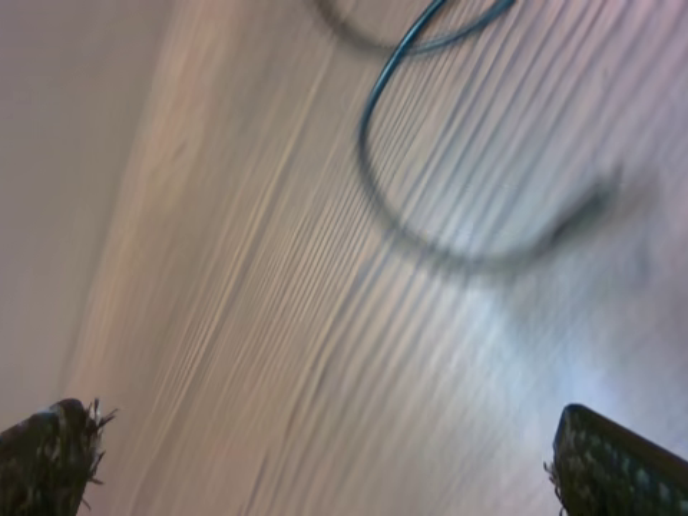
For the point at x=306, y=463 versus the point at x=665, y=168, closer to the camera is the point at x=665, y=168.
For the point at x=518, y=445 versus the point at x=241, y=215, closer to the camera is the point at x=518, y=445.
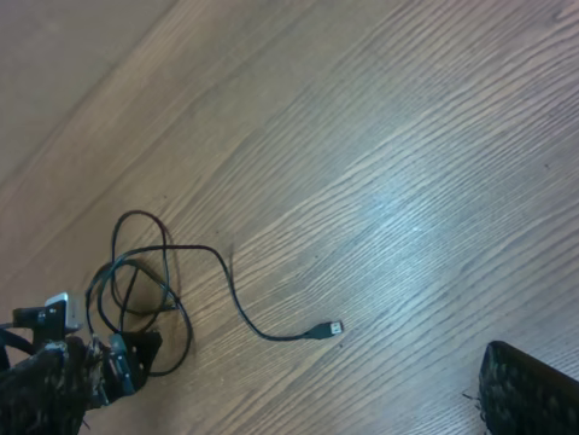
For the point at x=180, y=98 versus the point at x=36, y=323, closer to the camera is the point at x=36, y=323.
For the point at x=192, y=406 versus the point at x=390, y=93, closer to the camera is the point at x=390, y=93.
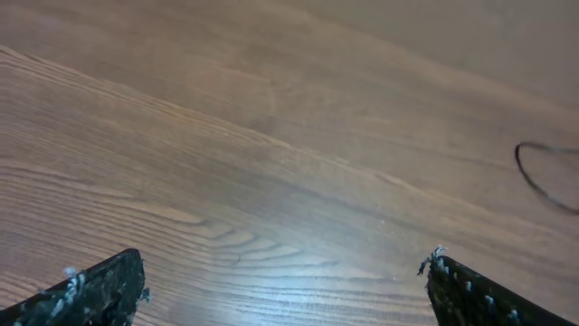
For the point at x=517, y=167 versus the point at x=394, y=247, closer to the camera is the point at x=394, y=247.
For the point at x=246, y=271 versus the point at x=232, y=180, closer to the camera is the point at x=246, y=271.
